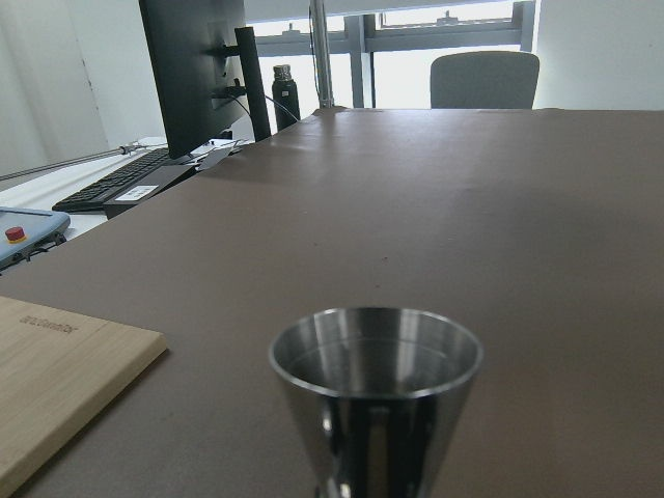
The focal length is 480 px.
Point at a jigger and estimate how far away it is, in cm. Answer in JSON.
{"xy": [377, 379], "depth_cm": 15.8}
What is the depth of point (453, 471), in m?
0.302
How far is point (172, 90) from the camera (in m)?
0.863
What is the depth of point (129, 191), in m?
0.957
